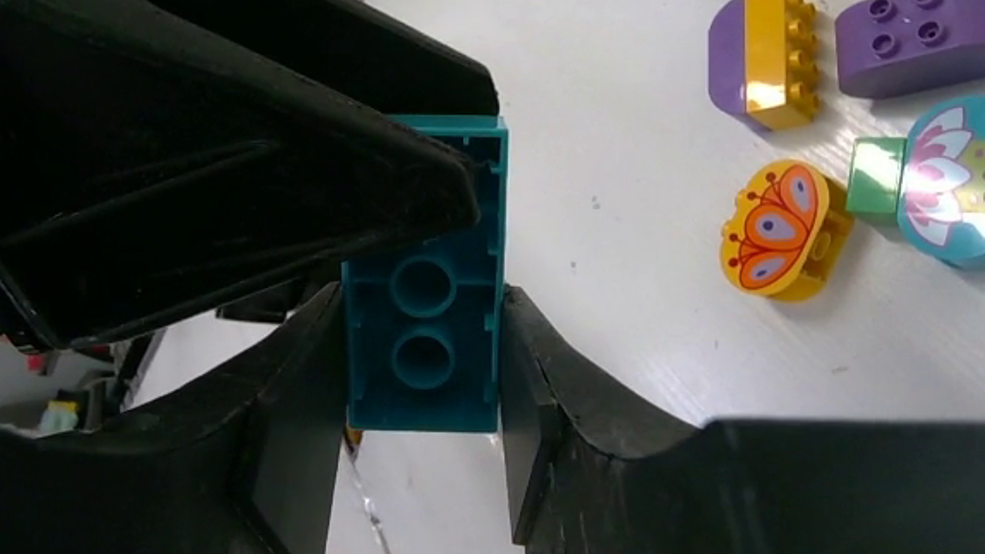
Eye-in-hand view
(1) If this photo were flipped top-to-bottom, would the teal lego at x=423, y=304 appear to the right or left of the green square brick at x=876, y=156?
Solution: left
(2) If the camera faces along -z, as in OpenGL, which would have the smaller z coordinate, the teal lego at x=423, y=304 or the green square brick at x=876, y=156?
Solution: the green square brick
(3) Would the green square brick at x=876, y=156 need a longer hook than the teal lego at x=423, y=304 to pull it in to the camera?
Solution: yes
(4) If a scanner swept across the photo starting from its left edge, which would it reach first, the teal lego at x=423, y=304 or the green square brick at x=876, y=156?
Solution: the teal lego
